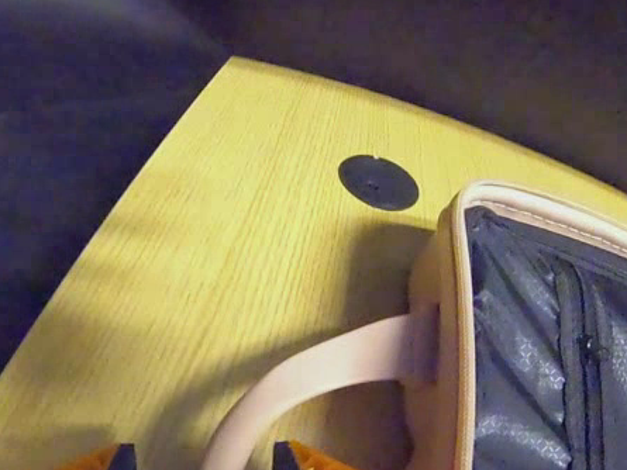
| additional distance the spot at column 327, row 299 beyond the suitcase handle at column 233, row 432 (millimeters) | 95 |
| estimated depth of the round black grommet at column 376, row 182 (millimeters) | 294 |
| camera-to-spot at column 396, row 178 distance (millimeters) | 303 |
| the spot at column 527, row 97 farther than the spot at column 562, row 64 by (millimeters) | 42 |
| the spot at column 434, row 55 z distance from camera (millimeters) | 305 |
